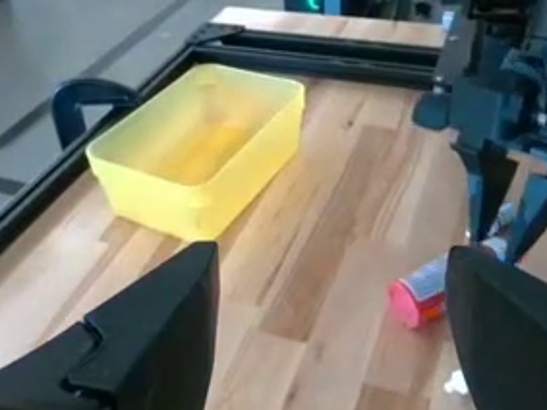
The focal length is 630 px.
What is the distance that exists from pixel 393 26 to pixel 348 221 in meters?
0.413

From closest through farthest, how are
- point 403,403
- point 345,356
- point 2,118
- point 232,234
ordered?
point 403,403 < point 345,356 < point 232,234 < point 2,118

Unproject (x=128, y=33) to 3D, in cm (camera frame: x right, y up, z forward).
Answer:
(-70.6, 83.6, 302.2)

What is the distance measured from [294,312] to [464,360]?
37.1 centimetres

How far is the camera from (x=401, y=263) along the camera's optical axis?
19.61 inches

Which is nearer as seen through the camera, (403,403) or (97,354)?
(97,354)

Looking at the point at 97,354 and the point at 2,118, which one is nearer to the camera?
the point at 97,354

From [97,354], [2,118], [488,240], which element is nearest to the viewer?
[97,354]

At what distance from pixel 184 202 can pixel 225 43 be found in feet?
1.249

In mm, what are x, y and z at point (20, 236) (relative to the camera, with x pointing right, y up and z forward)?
(-221, -27, 554)

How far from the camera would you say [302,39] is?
0.793 m

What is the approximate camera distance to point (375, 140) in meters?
0.639

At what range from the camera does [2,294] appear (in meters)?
0.500

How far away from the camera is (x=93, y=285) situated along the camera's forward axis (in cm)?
50.1

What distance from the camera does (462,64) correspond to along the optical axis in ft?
2.301

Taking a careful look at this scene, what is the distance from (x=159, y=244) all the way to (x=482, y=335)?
459 millimetres

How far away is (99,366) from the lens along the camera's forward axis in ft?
0.211

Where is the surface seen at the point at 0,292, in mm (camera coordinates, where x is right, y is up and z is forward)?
(-215, -69, 502)

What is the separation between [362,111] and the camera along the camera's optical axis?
0.686 meters

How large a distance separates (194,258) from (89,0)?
144.17 inches

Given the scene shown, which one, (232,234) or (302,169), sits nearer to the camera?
(232,234)

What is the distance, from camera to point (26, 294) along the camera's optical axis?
49.8cm

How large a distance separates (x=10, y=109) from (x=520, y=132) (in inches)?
96.90
